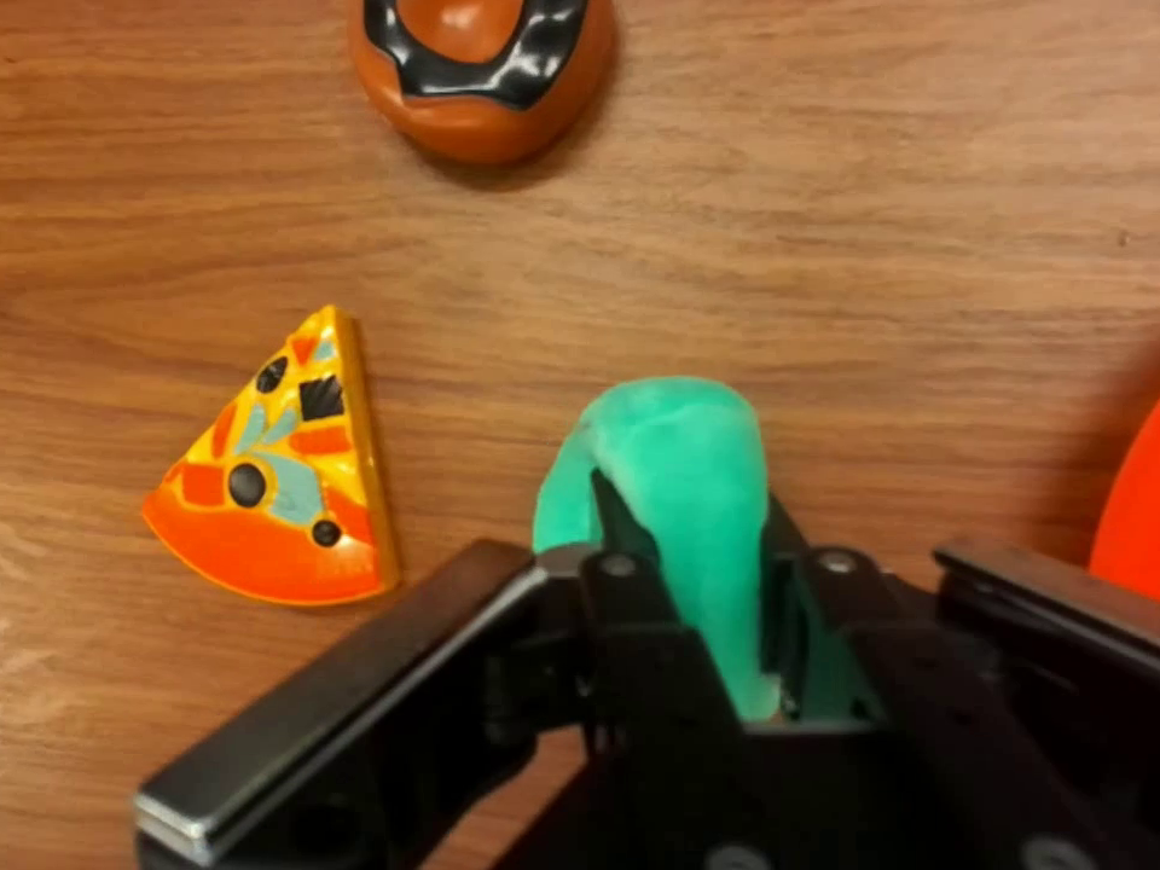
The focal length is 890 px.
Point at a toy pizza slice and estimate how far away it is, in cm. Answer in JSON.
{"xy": [283, 482], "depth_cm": 21.3}
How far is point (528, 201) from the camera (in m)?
0.222
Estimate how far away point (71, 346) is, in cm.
25.0
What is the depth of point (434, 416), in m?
0.225
